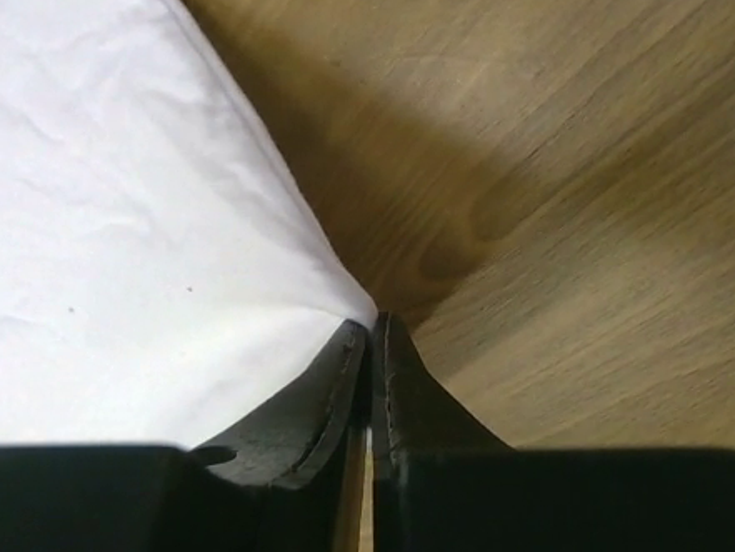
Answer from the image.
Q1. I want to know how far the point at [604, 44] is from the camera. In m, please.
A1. 0.156 metres

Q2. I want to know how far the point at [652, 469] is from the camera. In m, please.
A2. 0.033 metres

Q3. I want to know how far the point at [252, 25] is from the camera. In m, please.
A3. 0.203 metres

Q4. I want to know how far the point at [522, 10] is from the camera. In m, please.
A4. 0.162 metres

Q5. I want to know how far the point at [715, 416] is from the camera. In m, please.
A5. 0.179 metres

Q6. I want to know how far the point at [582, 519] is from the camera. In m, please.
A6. 0.031 metres

